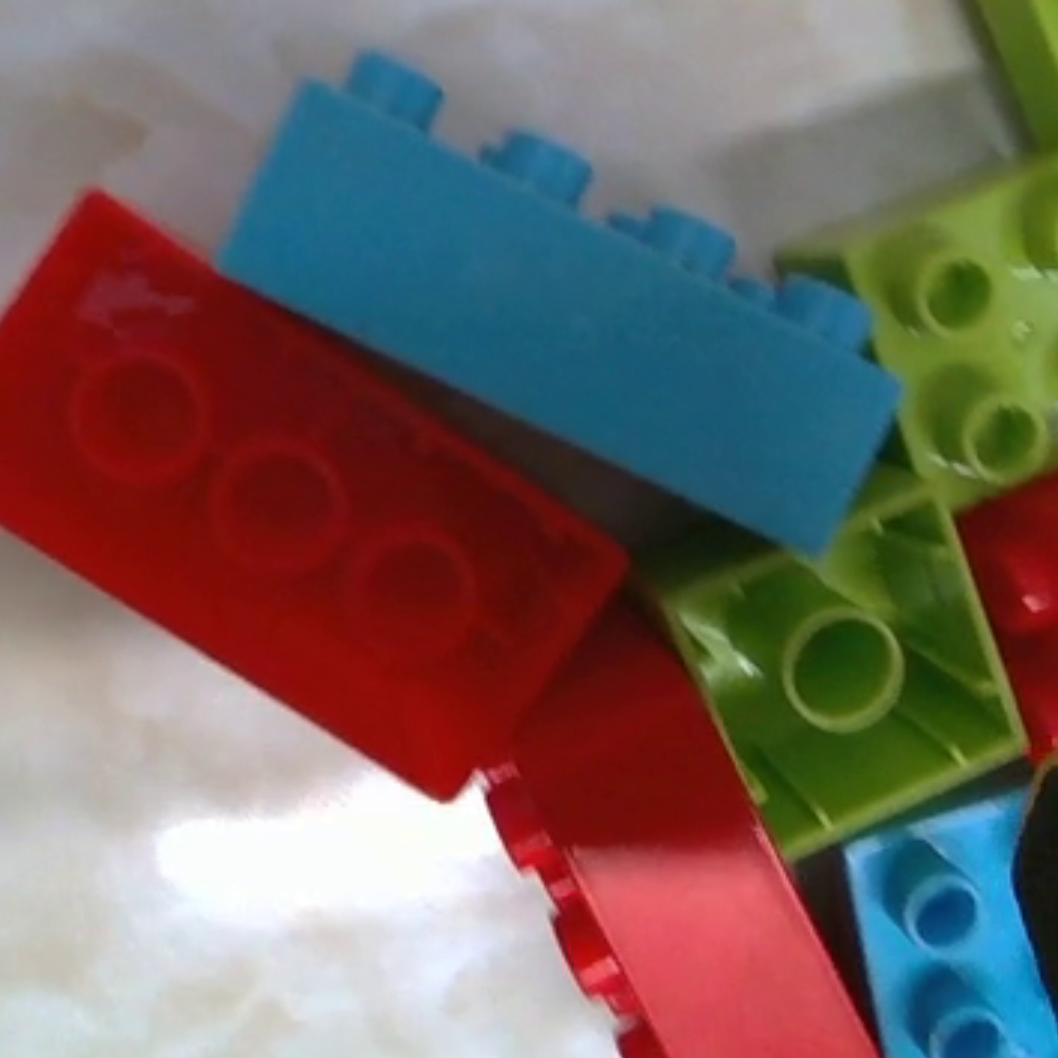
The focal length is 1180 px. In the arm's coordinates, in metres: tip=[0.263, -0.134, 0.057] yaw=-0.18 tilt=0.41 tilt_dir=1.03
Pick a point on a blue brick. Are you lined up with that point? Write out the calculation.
Blue brick: at (554, 291)
Where the gripper would land: (400, 696)
Gap right in the picture ≈ 0.013 m
Gap up in the picture ≈ 0.041 m
Picture right, in the arm's axes = (cos(yaw), sin(yaw)) = (cos(-0.18), sin(-0.18)) = (0.984, -0.179)
Picture up, in the arm's axes = (-sin(yaw), cos(yaw)) = (0.179, 0.984)
Move = gap right × picture right + gap up × picture up = 0.013 × (0.984, -0.179) + 0.041 × (0.179, 0.984) = (0.020, 0.038) m
Target = tip + move = (0.263, -0.134) + (0.020, 0.038) = (0.283, -0.096) m
Length of the move = √(0.020² + 0.038²) = 0.043 m
Lined up (within 0.02 m)? 0.043 ≥ 0.02, so no
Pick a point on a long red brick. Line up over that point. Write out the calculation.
Long red brick: at (270, 500)
Where the gripper would land: (400, 696)
Gap right in the picture ≈ -0.013 m
Gap up in the picture ≈ 0.020 m
Picture right, in the arm's axes = (cos(yaw), sin(yaw)) = (cos(-0.18), sin(-0.18)) = (0.984, -0.179)
Picture up, in the arm's axes = (-sin(yaw), cos(yaw)) = (0.179, 0.984)
Move = gap right × picture right + gap up × picture up = -0.013 × (0.984, -0.179) + 0.020 × (0.179, 0.984) = (-0.009, 0.022) m
Target = tip + move = (0.263, -0.134) + (-0.009, 0.022) = (0.254, -0.112) m
Length of the move = √((-0.009)² + 0.022²) = 0.024 m
Lined up to begin with (within 0.02 m)? 0.024 ≥ 0.02, so no
